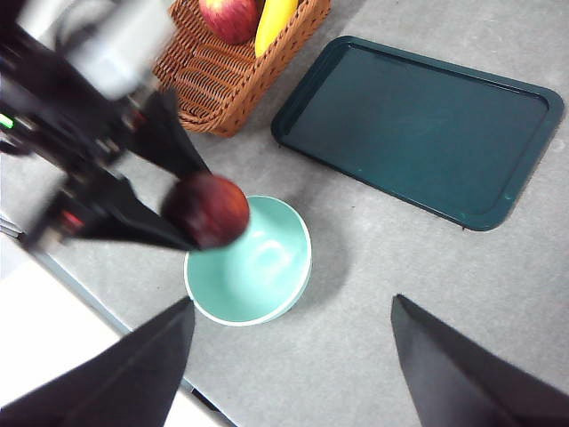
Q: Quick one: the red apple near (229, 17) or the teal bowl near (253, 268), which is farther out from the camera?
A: red apple
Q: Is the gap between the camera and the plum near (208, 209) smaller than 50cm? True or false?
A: True
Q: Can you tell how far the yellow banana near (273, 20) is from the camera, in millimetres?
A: 470
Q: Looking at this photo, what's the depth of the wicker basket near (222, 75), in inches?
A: 20.7
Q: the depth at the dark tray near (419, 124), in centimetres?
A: 41.7
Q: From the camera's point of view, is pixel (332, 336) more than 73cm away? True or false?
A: False
